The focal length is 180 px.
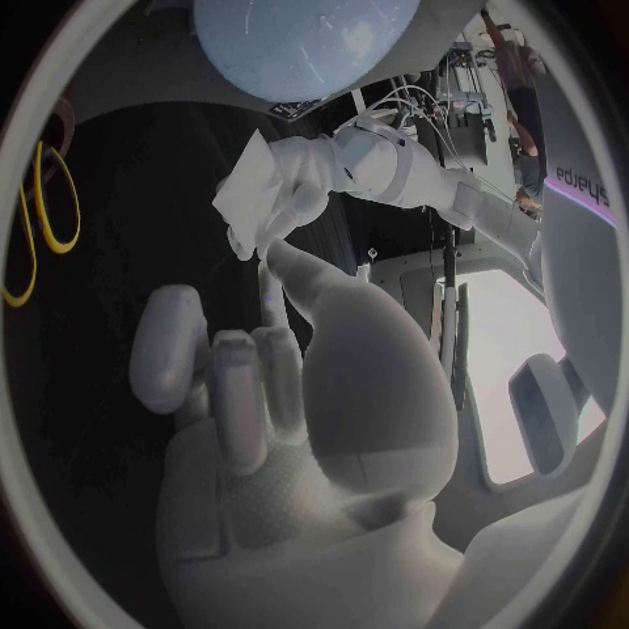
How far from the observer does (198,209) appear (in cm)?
53.0

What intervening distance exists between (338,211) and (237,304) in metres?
1.935

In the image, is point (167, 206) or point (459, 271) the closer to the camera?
point (167, 206)

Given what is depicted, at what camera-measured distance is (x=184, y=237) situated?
0.486 m

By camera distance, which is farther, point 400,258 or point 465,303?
point 400,258

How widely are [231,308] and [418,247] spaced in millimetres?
2881

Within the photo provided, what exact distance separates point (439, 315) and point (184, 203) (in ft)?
3.148

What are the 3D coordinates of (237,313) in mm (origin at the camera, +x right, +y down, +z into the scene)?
(-302, 0, 701)

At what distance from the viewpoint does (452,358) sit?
18.04 inches

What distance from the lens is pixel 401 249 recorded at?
2.583 meters

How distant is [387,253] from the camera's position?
2.699 metres

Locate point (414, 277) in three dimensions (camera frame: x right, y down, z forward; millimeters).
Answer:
(1464, -411, 2174)

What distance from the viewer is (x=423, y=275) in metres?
2.109

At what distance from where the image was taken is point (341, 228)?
87.21 inches

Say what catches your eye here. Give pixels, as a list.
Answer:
- mask [249,197]

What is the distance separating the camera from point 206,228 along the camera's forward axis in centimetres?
56.6

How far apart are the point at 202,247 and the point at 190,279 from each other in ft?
0.364

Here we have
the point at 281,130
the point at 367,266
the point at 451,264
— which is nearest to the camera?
the point at 451,264
